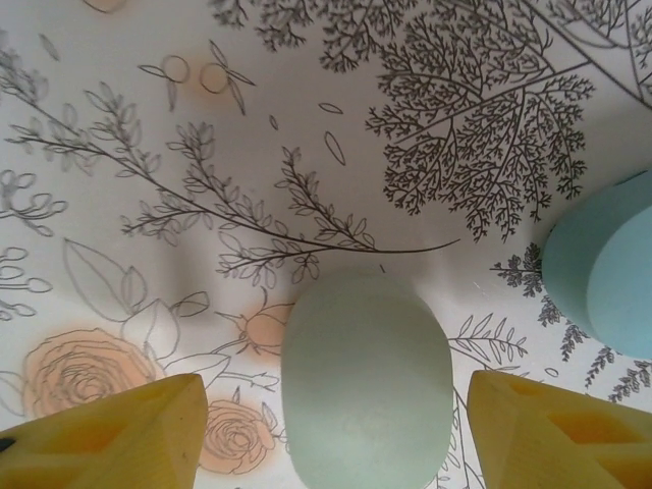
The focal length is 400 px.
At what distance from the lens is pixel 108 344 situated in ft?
0.360

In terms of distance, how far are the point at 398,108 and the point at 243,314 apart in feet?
0.224

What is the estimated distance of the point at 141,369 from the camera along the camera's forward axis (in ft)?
0.369

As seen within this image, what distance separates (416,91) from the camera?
98mm

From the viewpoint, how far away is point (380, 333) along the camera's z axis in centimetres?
8.6

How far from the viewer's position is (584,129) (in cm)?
10.3

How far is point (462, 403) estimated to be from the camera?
0.123 metres

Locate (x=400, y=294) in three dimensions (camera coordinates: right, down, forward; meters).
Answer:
(0.016, 0.011, 0.090)

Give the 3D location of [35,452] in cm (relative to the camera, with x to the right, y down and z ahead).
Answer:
(-4.6, 3.3, 6.2)

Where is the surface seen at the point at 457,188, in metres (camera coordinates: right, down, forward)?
(0.034, -0.015, 0.105)

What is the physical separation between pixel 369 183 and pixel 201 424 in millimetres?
73

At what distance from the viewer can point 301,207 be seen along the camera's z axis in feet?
0.340

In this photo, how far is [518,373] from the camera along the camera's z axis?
4.76 inches

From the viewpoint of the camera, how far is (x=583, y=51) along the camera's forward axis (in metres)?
0.098

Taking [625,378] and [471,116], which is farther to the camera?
[625,378]

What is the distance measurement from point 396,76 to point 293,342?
0.068 m

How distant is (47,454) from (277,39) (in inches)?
3.65

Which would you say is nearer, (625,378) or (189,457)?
(189,457)

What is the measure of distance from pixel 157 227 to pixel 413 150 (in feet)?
0.226

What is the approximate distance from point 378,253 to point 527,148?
0.048 m

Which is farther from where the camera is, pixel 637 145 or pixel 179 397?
pixel 637 145
